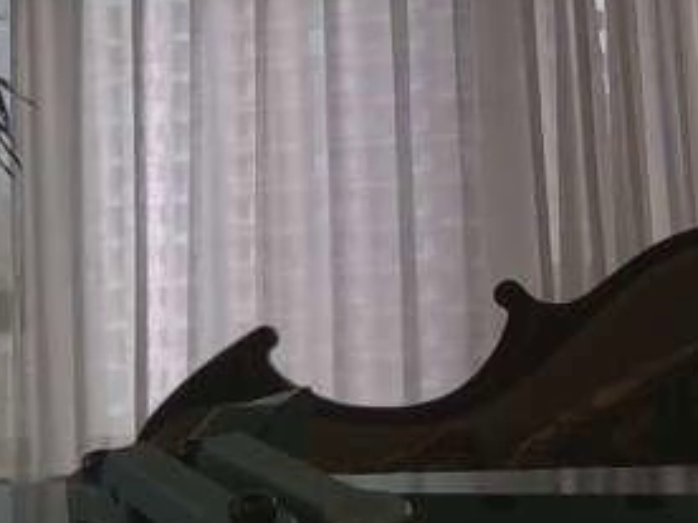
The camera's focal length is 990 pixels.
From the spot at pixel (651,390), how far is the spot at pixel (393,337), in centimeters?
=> 104.7 cm
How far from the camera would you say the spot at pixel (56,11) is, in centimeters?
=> 297.9 cm
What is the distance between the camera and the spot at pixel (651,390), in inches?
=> 70.2 in
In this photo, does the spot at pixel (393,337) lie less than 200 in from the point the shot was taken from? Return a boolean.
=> true
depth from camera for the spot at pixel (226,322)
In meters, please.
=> 2.838 m
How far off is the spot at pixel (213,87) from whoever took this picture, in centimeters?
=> 286.1 cm
